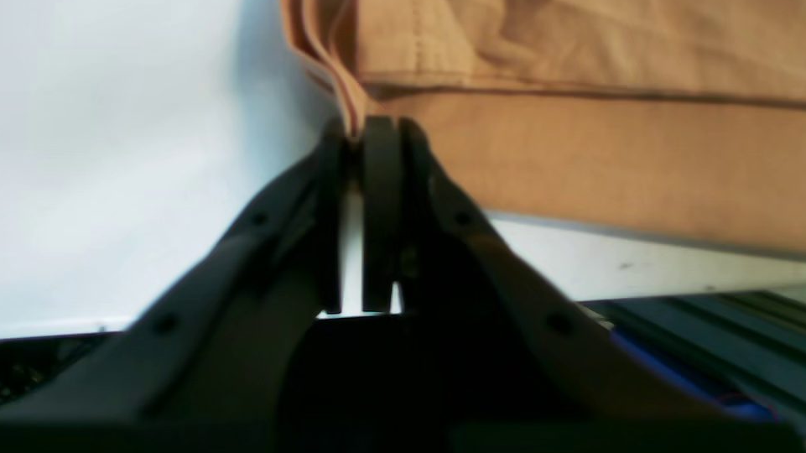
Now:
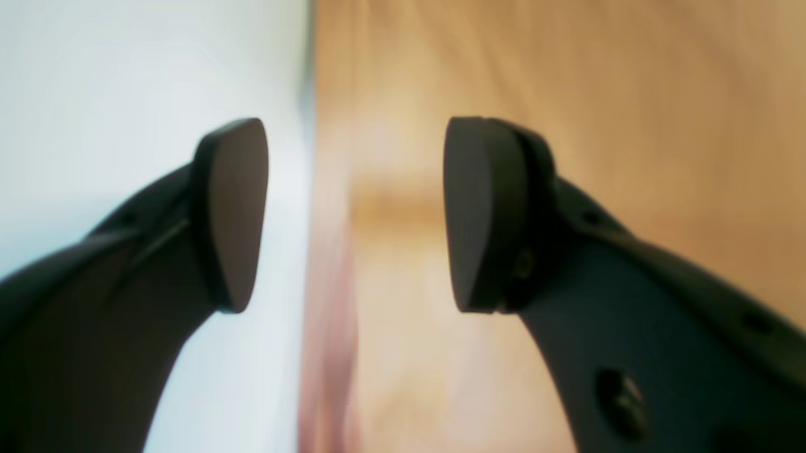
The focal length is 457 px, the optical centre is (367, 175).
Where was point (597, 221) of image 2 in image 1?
on the gripper
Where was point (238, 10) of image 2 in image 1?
out of view
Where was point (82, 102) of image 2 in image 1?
out of view
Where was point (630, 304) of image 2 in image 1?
on the gripper
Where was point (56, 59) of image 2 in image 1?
out of view
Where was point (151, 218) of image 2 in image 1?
on the gripper
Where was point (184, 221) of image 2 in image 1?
on the gripper
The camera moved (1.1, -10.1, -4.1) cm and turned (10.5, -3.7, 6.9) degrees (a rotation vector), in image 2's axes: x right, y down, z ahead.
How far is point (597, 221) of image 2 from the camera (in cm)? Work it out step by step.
Same point in image 1: it moves with the camera, so can't triangulate
Estimated depth ≈ 7.8 cm
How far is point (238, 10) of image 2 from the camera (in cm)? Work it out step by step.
Same point in image 1: out of view, so can't triangulate
Estimated depth ≈ 17.1 cm
